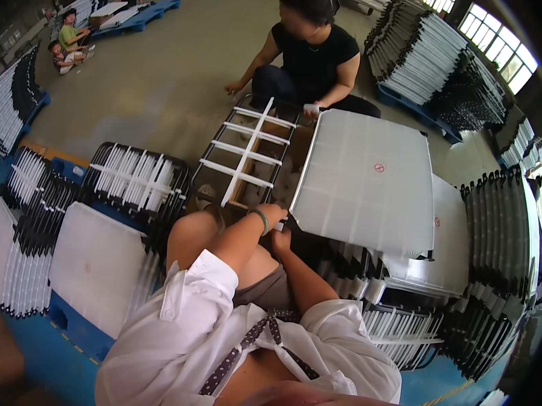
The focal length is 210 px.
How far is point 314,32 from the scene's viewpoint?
606 millimetres

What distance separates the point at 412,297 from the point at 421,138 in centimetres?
74.5

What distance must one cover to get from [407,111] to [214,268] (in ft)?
7.093

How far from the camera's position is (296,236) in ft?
2.883

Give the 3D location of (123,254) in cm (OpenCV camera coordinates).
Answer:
(-54.5, 19.5, 62.0)

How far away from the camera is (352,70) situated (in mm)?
786

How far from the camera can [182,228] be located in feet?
1.575

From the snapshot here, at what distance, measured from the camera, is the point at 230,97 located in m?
1.186

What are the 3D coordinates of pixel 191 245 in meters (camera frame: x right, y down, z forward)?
(-0.183, 0.100, 0.451)

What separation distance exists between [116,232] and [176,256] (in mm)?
407

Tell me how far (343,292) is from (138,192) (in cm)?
84.9

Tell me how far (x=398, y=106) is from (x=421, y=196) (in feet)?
4.938

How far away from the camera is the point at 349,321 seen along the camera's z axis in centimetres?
31.8

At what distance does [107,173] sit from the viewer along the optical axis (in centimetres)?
74.8

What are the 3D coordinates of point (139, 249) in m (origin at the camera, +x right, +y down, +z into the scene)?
(-0.475, 0.172, 0.637)

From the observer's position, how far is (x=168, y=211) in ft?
2.459

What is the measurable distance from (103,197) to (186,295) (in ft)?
2.716

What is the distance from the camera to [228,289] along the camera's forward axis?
1.013 feet
